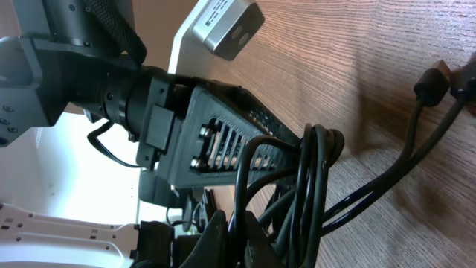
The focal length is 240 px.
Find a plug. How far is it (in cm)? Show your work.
Position in the image: (430, 88)
Opposite edges: (422, 100), (447, 66)
Apparent span = sqrt((447 - 422)^2 + (100 - 66)^2) = 42 px
Real span: about 2.3 cm
Depth = focal length * real span / apparent span = 240 * 2.3 / 42 = 13.1 cm
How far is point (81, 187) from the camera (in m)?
2.896
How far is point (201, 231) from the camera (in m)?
0.485
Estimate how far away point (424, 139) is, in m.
0.142
